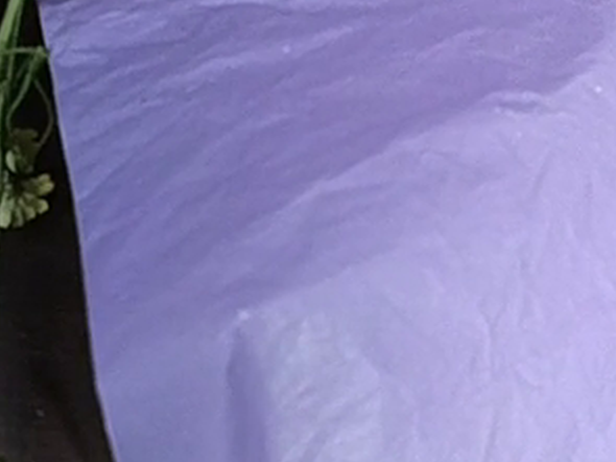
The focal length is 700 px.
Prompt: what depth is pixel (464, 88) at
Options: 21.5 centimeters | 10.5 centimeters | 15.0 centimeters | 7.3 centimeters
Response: 21.5 centimeters

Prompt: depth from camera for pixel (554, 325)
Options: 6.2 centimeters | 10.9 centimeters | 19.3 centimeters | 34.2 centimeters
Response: 19.3 centimeters

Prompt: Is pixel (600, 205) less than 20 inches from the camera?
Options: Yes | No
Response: Yes

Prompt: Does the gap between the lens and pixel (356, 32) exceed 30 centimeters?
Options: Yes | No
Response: No

